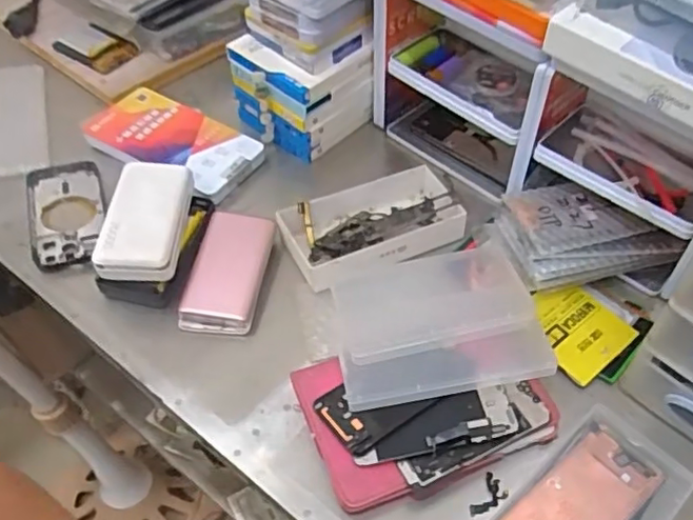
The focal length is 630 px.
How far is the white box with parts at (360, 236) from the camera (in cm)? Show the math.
Edges: (290, 254), (454, 197)
Physical size ≈ 18.7 cm
Size in the image = √((454 − 290)² + (254 − 197)²) = 174 px
Depth = focal length × physical size / size in the image = 630 × 18.7 / 174 = 67.7 cm
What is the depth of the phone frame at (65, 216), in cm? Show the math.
Edges: (66, 164), (65, 270)
Physical size ≈ 11.2 cm
Size in the image = √((66 − 65)² + (270 − 164)²) = 106 px
Depth = focal length × physical size / size in the image = 630 × 11.2 / 106 = 66.6 cm
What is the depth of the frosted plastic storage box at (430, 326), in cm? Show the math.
Edges: (338, 345), (536, 308)
Physical size ≈ 19.1 cm
Size in the image = √((536 − 338)² + (345 − 308)²) = 201 px
Depth = focal length × physical size / size in the image = 630 × 19.1 / 201 = 59.9 cm
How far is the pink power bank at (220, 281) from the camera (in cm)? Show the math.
Edges: (242, 214), (210, 334)
Physical size ≈ 12.5 cm
Size in the image = √((242 − 210)² + (334 − 214)²) = 124 px
Depth = focal length × physical size / size in the image = 630 × 12.5 / 124 = 63.5 cm
